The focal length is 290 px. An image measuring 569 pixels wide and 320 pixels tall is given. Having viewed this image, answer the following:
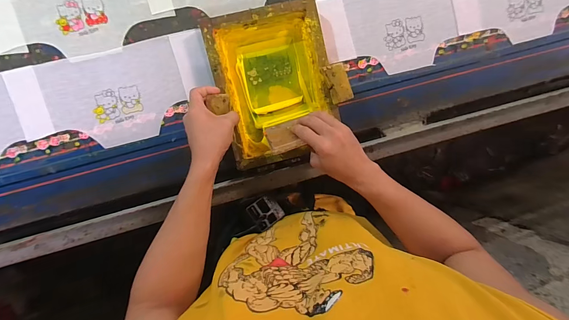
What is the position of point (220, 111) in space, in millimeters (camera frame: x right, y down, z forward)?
(-107, -81, 492)

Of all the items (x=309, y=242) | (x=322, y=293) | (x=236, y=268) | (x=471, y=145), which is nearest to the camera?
(x=322, y=293)

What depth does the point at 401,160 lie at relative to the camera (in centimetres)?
169.4

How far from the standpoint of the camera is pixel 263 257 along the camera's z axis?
1.300ft

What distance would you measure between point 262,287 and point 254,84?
0.36 meters

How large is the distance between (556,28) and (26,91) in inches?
40.68

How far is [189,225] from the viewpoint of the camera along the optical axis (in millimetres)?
439

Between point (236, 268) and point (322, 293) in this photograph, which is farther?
point (236, 268)

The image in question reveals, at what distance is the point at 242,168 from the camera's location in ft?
1.71

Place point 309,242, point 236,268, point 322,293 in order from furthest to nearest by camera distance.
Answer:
point 309,242
point 236,268
point 322,293

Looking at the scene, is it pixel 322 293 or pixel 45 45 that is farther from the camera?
pixel 45 45

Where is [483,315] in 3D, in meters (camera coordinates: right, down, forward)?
(0.169, 0.132, 0.241)

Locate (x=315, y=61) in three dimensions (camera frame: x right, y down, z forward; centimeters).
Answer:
(5.7, -18.2, 53.0)

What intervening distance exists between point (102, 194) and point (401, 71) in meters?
0.62

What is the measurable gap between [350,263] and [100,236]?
0.47m

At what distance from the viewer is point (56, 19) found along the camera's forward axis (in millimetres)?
518

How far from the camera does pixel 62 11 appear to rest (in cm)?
51.9

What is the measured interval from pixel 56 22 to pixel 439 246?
28.75 inches

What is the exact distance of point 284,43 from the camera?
548 mm

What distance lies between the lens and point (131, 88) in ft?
1.76

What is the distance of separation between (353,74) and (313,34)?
0.373ft

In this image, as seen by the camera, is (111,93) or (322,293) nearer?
(322,293)

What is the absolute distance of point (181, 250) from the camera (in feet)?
1.41
